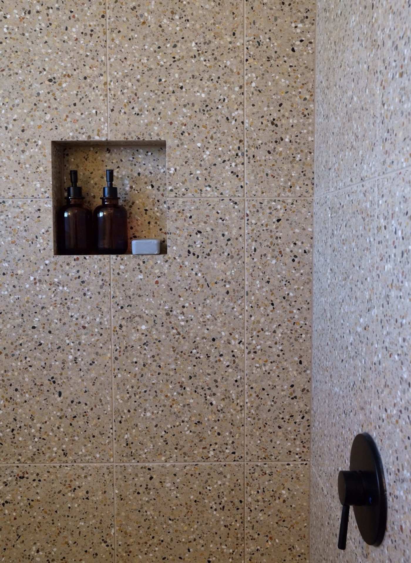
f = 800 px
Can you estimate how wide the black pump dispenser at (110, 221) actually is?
Approx. 0.07 m

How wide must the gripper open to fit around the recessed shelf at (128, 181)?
Approx. 0.30 m

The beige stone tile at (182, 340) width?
Approx. 0.30 m

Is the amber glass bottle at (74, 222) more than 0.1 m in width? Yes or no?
No

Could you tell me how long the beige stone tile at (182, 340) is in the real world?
Approx. 0.60 m

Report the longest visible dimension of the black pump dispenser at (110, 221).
Approx. 0.19 m

